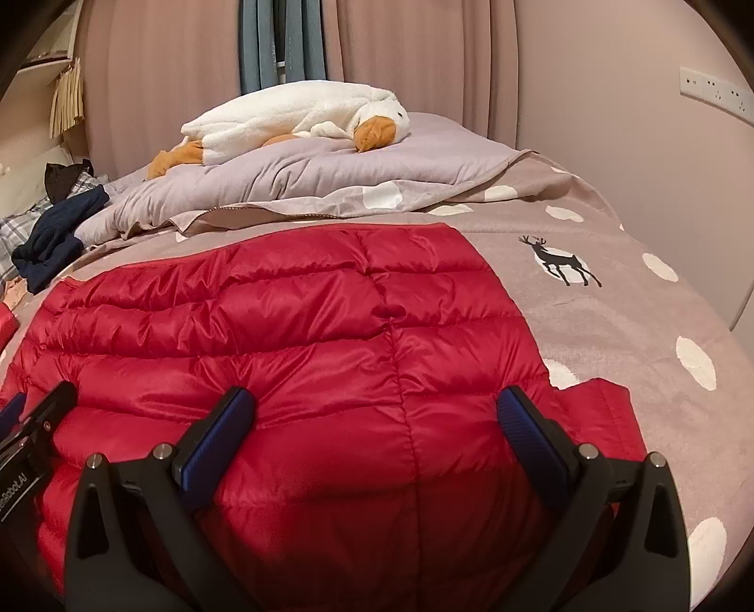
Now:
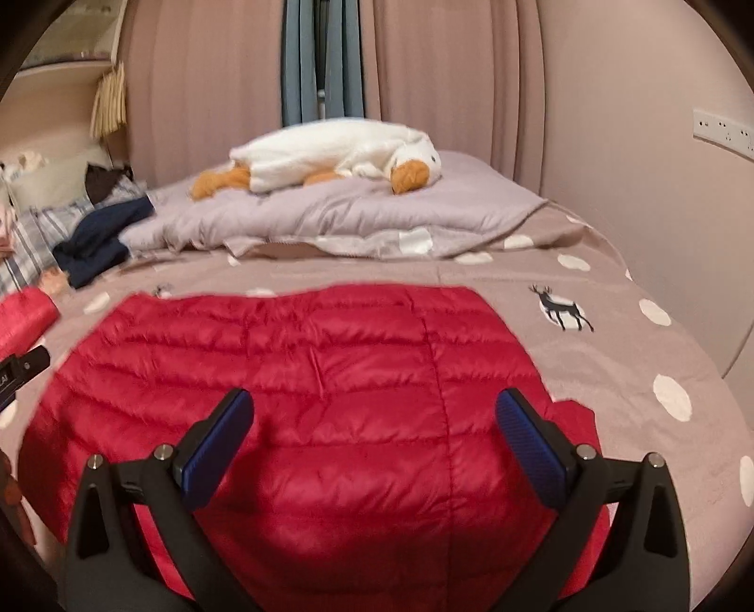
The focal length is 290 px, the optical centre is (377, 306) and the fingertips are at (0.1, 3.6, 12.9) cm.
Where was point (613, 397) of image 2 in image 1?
[637, 364]
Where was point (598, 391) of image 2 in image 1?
[621, 360]
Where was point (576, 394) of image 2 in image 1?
[596, 364]
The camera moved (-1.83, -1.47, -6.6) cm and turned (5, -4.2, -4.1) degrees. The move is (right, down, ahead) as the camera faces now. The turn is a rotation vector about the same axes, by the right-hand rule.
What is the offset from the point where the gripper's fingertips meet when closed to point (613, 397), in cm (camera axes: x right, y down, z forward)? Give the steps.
In image 1: (637, 364)
Lens distortion: too large to triangulate
Estimated depth ≈ 19.7 cm
Right of the camera ≈ 22.6 cm
Down from the camera ≈ 8.7 cm
From the fingertips = (right, down, depth) - fingertips = (22.6, 8.7, 19.7) - (0.1, 3.6, 12.9) = (22.5, 5.1, 6.8) cm
If I closed now, would that point be between the fingertips? no
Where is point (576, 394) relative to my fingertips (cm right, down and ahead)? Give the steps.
In image 1: (596, 364)
Lens distortion: large, but it mostly cancels out here
Without the rotation = (596, 364) rotated by (-5, 4.2, 4.1) degrees = (631, 413)
Shift in x = 631 - 576 = 55 px
Pixels from centre = 631 - 377 = 254 px
Depth = (focal length × move right - pixels from centre × move ahead) / shift = (290 × (-1.83) - 254 × (-6.6)) / 55 = (-530.7 - (-1676.4)) / 55 = 1145.7 / 55 = 20.8 cm
Right of the camera ≈ 18.0 cm
Down from the camera ≈ 8.0 cm
From the fingertips = (right, down, depth) - fingertips = (18.0, 8.0, 20.8) - (0.1, 3.6, 12.9) = (17.9, 4.4, 7.9) cm
If I closed now, would that point be between the fingertips? no
